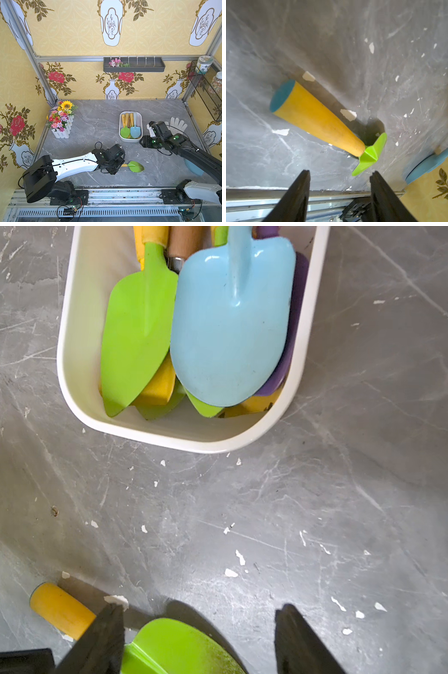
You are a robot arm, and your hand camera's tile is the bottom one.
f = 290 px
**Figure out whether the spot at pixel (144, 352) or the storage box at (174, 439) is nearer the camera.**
The storage box at (174, 439) is in front.

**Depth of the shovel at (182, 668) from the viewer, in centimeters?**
Close to 20.8 centimeters.

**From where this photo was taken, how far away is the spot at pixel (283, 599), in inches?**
Close to 8.2 inches.

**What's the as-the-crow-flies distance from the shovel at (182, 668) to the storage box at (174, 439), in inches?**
Around 6.3 inches, point to point.

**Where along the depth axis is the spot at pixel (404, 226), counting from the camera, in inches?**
7.8 inches, roughly.

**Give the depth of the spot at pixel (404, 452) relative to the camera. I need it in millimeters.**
Roughly 192 millimeters from the viewpoint.

